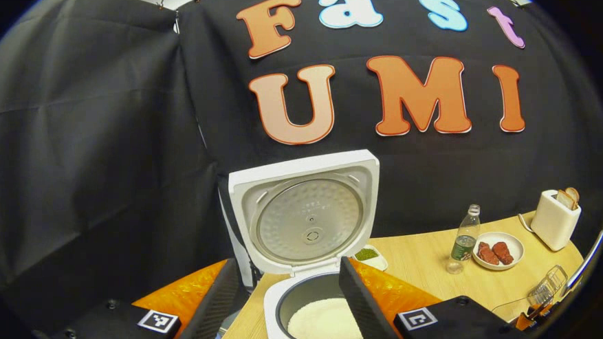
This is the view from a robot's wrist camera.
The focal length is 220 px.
**Question:** Which is the more faraway one, point (432, 293) or the inner pot located at (324, 322)?
**Answer:** point (432, 293)

**Question:** Which is the more faraway one, point (374, 227) or point (401, 245)?
**Answer:** point (374, 227)

**Question:** Which is the more faraway one, point (133, 217) or point (154, 305)?
**Answer:** point (133, 217)

**Question:** What's the spatial distance between the inner pot located at (324, 322) and point (154, 305), in cm?
**Answer:** roughly 39.6cm

**Question:** Find the distance between point (251, 51) and the camera. (in cm)
**Answer:** roughly 75.7cm

**Question:** Find the distance between point (221, 20) and the camera. (in cm)
**Answer:** roughly 75.0cm

